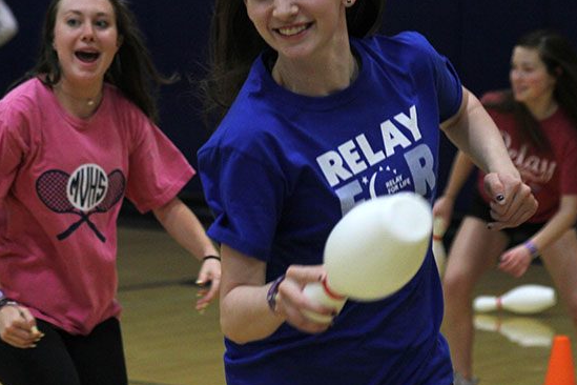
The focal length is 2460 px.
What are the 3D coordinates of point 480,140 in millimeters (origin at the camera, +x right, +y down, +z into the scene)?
(429, -116, 5500)

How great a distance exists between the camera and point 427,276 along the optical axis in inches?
202

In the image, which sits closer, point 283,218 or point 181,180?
point 283,218

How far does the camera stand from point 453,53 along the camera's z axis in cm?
1798

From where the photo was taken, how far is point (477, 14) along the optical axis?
1785 cm

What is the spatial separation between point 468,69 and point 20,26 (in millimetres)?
4979

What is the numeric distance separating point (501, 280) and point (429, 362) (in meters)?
11.0

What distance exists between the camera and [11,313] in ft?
21.5

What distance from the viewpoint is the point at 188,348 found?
12743 mm

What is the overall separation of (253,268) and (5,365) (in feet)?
7.69

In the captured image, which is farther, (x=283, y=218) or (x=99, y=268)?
(x=99, y=268)

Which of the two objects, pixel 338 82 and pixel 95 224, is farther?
pixel 95 224

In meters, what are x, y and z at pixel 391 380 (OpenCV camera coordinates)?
(0.21, 0.38, 5.02)

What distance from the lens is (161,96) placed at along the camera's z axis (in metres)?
20.0

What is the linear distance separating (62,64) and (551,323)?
23.4ft

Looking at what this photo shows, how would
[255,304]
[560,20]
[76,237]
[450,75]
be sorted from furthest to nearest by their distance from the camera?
[560,20], [76,237], [450,75], [255,304]

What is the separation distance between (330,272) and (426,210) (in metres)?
0.19

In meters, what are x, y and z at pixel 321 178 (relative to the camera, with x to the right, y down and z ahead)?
(0.06, -0.03, 4.77)

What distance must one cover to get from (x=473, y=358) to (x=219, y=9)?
23.8 ft

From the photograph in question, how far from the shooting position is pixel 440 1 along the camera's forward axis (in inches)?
709

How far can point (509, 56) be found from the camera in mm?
17551

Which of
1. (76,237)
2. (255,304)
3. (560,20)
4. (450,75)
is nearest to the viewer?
(255,304)

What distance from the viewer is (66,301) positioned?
703 centimetres
